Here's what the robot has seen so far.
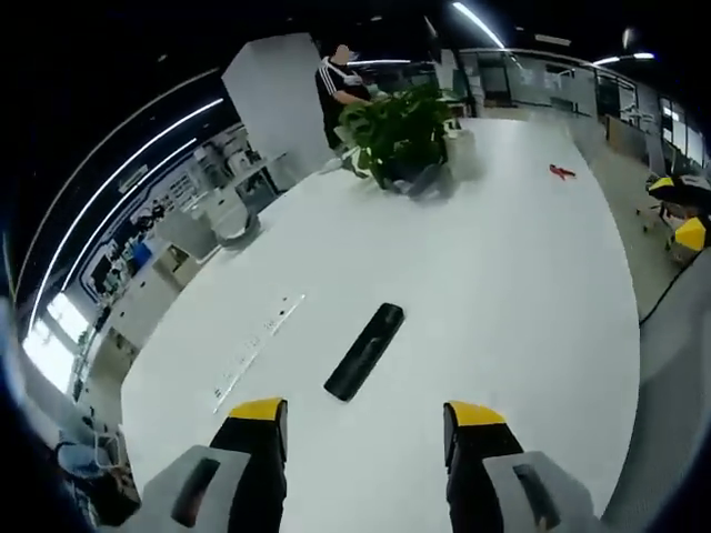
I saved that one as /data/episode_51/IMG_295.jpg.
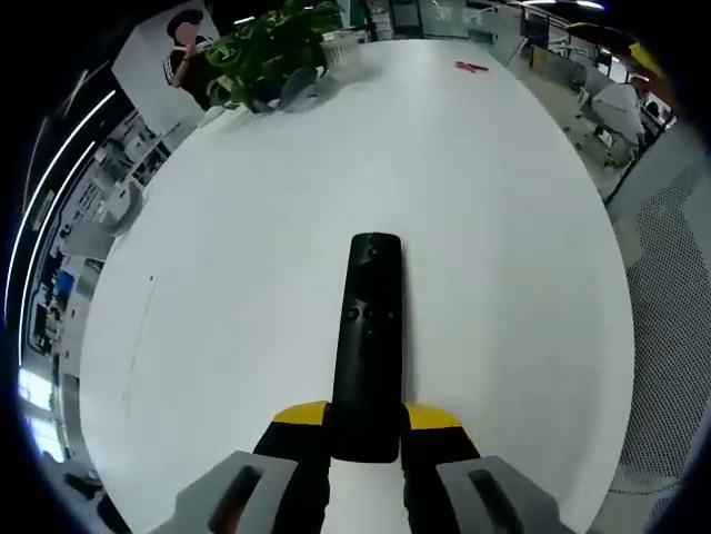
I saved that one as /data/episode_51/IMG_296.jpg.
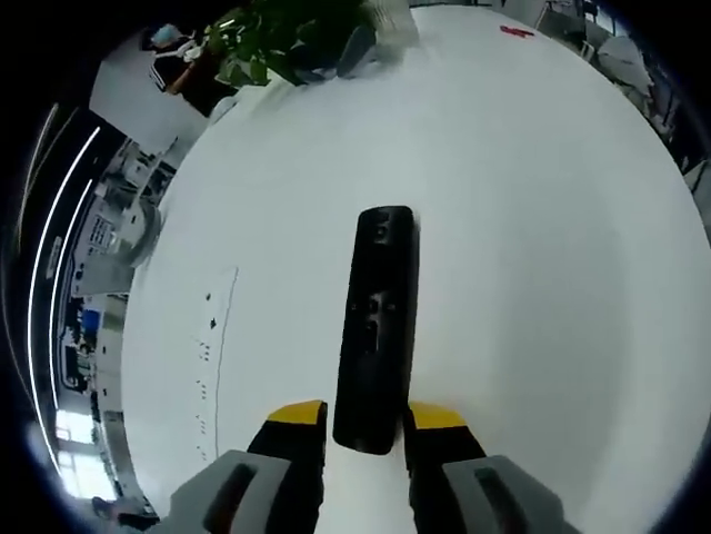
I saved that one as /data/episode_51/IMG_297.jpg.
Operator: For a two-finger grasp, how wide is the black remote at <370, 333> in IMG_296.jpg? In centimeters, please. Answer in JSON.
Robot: {"value_cm": 3.6}
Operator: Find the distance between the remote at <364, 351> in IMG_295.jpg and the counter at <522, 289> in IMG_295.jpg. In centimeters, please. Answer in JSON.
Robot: {"value_cm": 24.7}
